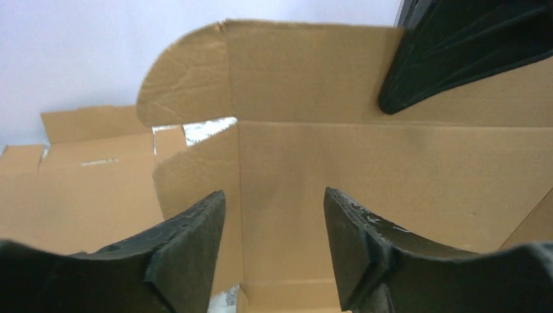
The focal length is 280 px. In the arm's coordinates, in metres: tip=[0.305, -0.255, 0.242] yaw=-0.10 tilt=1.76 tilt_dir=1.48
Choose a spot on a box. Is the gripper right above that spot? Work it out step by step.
Box: at (444, 164)
Going straight down, the gripper lands: below the image
Gap right in the image ≈ 0.121 m
Gap up in the image ≈ 0.046 m
Image right, in the arm's axes = (cos(yaw), sin(yaw)) = (cos(-0.10), sin(-0.10)) = (0.995, -0.100)
Image up, in the arm's axes = (-sin(yaw), cos(yaw)) = (0.100, 0.995)
Move = gap right × image right + gap up × image up = 0.121 × (0.995, -0.100) + 0.046 × (0.100, 0.995) = (0.125, 0.034) m
New position = tip + move = (0.305, -0.255) + (0.125, 0.034) = (0.430, -0.221) m
Distance to move = √(0.125² + 0.034²) = 0.130 m
Lined up (within 0.02 m)? 0.130 ≥ 0.02, so no
